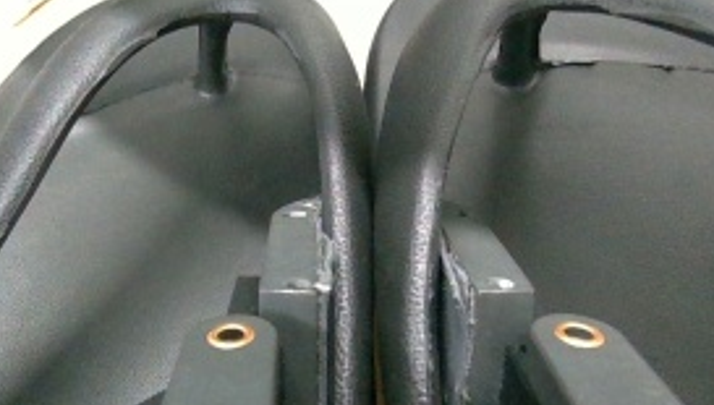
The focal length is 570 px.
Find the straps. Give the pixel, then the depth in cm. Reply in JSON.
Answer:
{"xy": [357, 165], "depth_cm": 10.2}

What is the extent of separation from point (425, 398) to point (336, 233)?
2.9cm

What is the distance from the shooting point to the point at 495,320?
78 mm

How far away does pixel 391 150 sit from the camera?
9.8 cm

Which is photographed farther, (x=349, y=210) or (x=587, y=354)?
(x=349, y=210)

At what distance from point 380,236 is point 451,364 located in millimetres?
23

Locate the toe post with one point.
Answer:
[215, 53]

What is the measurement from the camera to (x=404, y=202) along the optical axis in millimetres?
93

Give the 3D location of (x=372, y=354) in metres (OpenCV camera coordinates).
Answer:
(0.002, 0.024, 0.088)

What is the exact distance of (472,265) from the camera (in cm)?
8.5

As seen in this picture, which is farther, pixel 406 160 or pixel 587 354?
pixel 406 160

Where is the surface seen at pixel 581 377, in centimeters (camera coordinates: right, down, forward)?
(2.5, 2.0, 6.5)

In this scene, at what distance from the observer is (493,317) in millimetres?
78

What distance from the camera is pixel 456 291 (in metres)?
0.084

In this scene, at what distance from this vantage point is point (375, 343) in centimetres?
8.9

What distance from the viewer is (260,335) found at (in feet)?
0.238

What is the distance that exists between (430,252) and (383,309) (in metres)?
0.012

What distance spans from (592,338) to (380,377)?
1.22 inches
